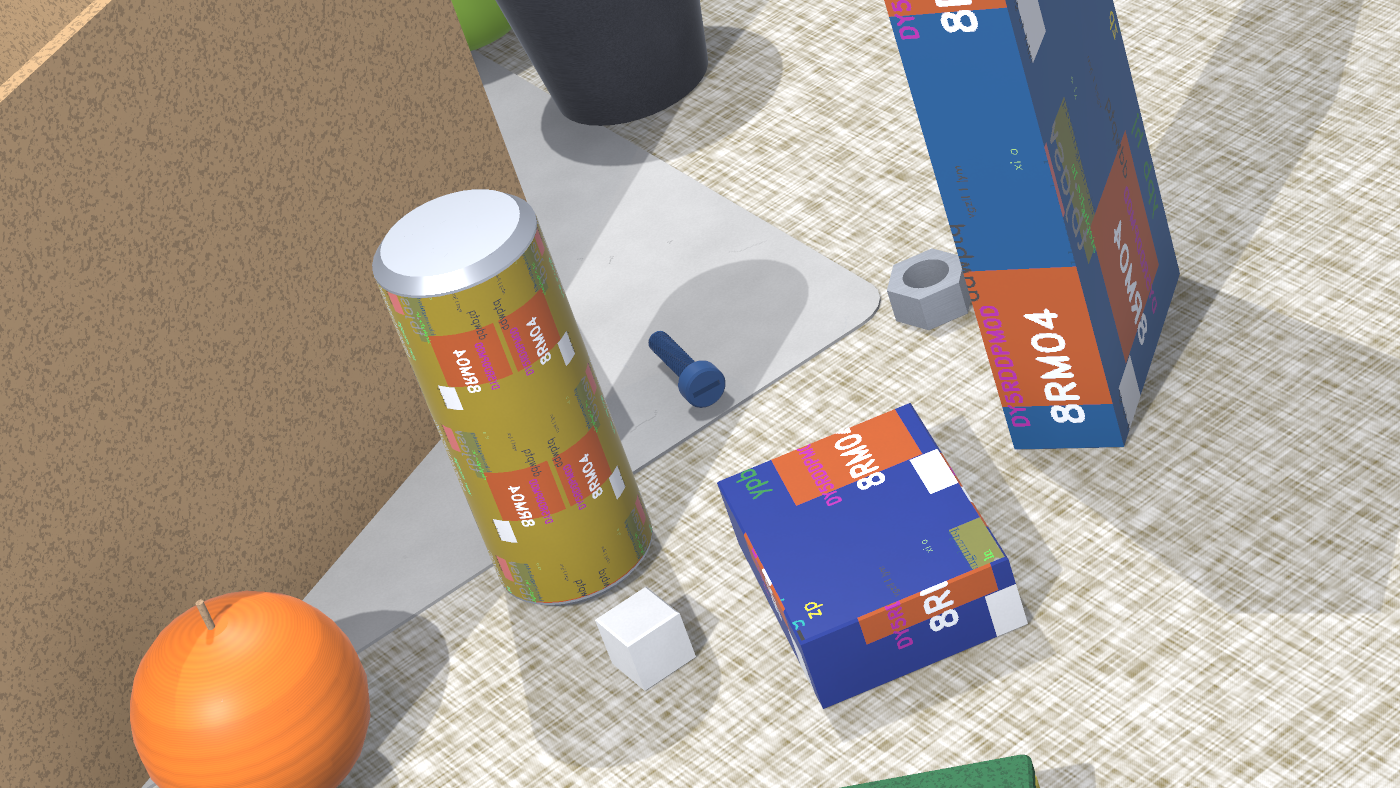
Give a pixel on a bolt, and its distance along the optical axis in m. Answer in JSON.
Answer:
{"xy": [691, 374], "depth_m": 1.158}

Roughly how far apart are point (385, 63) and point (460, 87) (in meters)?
0.04

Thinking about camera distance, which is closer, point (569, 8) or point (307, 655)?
point (307, 655)

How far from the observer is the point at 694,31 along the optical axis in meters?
1.33

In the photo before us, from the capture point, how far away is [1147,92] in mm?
1248

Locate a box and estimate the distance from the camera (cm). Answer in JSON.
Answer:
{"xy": [871, 555], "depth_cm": 103.4}

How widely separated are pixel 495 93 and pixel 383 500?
262 mm

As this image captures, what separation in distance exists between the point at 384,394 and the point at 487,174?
0.299ft

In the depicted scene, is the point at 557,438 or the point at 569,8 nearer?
the point at 557,438

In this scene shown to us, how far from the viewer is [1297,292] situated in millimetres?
1126

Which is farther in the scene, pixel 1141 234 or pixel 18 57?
pixel 18 57

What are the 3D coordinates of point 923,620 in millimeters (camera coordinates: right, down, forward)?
(67, 68, 1019)

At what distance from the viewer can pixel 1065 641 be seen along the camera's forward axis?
1021mm

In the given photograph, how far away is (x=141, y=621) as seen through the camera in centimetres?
107.9

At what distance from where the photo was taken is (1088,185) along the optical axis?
3.474 ft

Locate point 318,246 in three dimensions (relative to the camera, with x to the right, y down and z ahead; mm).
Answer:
(-127, -49, 1130)

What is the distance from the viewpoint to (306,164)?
3.675 ft

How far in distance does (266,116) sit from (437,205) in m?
0.08

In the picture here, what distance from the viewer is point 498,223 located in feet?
3.41
